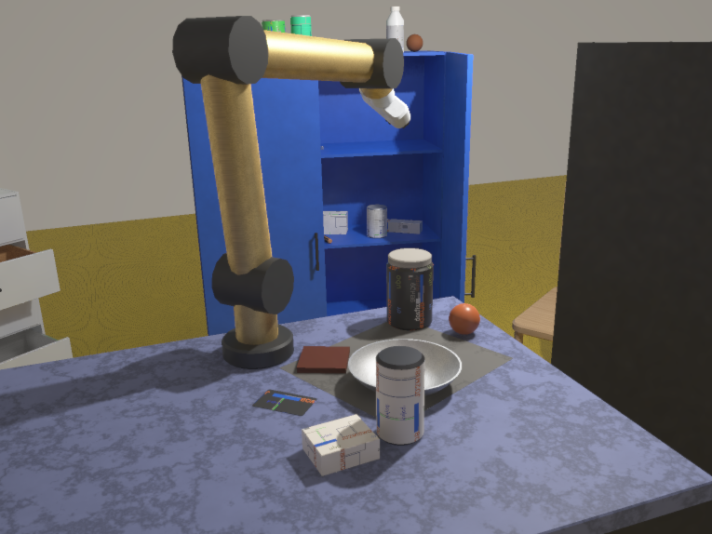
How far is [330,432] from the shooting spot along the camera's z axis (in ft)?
2.91

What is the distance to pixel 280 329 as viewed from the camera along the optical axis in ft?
3.93

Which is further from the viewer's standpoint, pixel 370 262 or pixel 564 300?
pixel 370 262

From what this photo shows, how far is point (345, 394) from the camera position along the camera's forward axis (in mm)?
1042

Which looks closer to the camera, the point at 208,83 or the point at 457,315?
the point at 208,83

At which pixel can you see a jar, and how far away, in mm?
(409, 288), 1233 mm

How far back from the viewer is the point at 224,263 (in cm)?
112.0

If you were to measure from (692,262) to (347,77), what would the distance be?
0.69m

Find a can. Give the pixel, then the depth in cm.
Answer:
[399, 394], 88.0 cm

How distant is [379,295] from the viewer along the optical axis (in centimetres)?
269.8

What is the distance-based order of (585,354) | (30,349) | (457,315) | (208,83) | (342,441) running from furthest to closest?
1. (30,349)
2. (585,354)
3. (457,315)
4. (208,83)
5. (342,441)

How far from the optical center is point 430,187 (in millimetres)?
2468

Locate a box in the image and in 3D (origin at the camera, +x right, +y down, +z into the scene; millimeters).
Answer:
[340,445], at (-20, 229, 859)

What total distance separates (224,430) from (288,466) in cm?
13.4

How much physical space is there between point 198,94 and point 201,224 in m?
0.42

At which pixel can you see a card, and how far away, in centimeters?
[285,402], 102.3 centimeters

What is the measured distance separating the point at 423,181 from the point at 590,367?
1248 millimetres

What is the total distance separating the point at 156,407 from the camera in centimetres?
101.8

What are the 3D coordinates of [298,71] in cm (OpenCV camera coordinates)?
(-9.5, -32.4, 110.4)

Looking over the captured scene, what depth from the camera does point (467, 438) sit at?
0.92 m

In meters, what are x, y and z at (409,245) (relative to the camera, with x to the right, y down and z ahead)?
(0.214, -0.087, 2.650)
